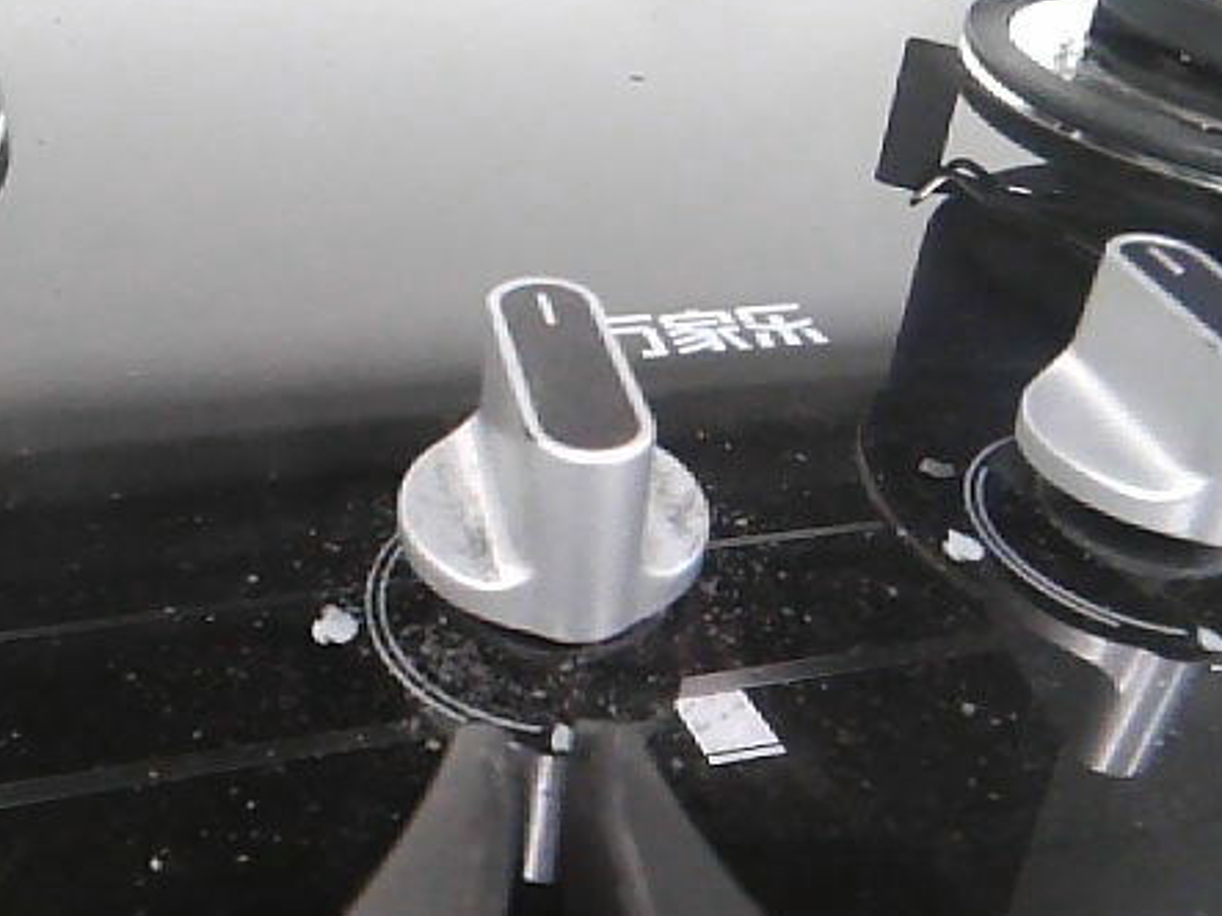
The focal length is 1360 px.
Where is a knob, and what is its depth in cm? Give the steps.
Location: (550, 517)
Edge pixels: (504, 625), (625, 362)
Span in the image = √((625 - 504)² + (625 - 362)²) = 289 px
Real span ≈ 3.7 cm
Distance from the camera = focal length × real span / span in the image = 1360 × 3.7 / 289 = 17.4 cm
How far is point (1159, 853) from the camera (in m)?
0.166
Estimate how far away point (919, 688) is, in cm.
18.6
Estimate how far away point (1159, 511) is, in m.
0.194
